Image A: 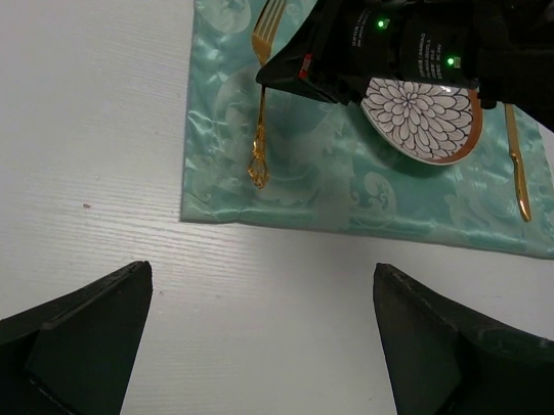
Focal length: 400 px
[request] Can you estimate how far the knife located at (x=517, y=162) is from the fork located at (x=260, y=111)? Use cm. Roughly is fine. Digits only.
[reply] 41
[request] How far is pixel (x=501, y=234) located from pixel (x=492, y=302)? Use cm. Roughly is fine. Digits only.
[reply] 9
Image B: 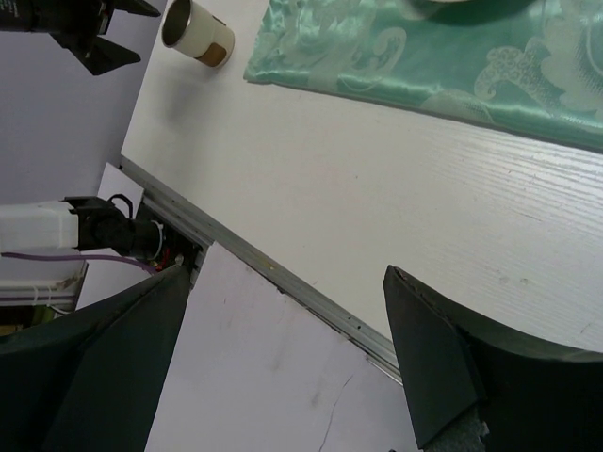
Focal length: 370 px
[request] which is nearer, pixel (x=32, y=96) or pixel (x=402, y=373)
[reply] pixel (x=402, y=373)
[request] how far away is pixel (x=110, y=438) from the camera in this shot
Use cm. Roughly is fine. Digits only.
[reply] 9
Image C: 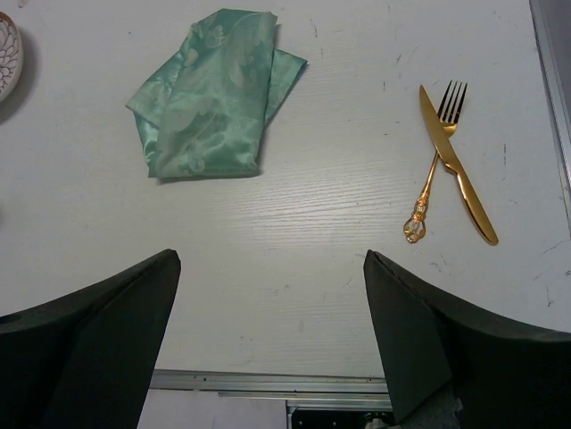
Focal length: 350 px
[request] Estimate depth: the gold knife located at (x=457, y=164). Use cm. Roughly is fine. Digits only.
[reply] 42
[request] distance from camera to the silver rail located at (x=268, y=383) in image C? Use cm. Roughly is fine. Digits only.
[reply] 43
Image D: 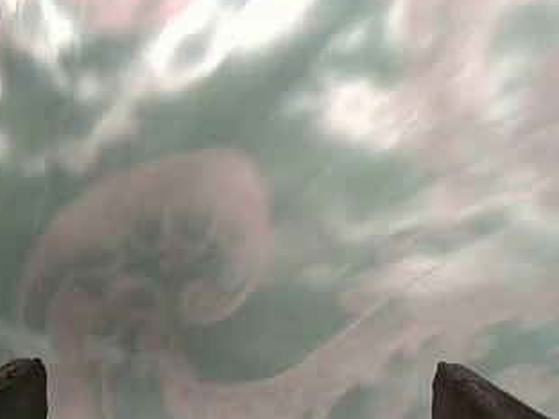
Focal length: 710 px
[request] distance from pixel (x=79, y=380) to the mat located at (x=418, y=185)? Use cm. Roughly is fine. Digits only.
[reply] 16
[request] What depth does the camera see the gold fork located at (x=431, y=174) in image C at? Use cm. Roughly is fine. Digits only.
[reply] 43
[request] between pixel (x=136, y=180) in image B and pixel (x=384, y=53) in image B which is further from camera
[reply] pixel (x=136, y=180) in image B
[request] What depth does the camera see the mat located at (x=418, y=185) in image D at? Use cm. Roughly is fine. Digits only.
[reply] 29
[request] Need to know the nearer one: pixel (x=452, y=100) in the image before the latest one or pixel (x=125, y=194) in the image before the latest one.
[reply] pixel (x=452, y=100) in the image before the latest one
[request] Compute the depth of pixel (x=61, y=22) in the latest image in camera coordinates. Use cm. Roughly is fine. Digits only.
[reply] 25
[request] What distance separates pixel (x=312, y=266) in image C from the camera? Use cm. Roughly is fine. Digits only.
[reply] 45
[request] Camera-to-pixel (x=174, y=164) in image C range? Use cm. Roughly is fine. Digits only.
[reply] 49
